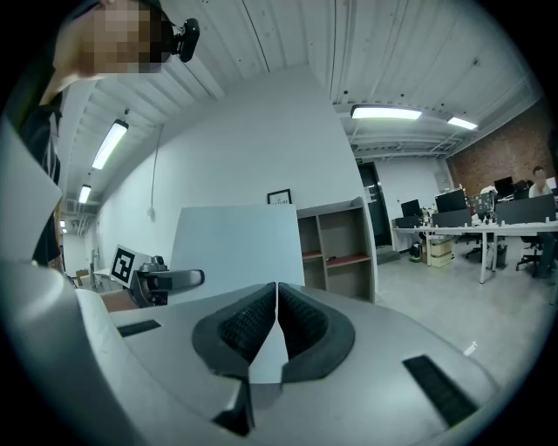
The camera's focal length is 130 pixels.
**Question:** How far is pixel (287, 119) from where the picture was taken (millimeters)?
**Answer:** 883 mm from the camera.

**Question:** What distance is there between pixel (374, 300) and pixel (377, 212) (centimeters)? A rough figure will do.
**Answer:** It's about 344 cm.

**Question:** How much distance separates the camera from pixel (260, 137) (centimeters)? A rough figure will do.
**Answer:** 91 cm or so.

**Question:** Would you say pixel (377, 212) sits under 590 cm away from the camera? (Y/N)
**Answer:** Y

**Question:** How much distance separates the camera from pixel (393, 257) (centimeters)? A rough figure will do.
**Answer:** That's 274 cm.

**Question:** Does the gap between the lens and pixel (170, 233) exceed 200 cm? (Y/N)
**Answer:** N

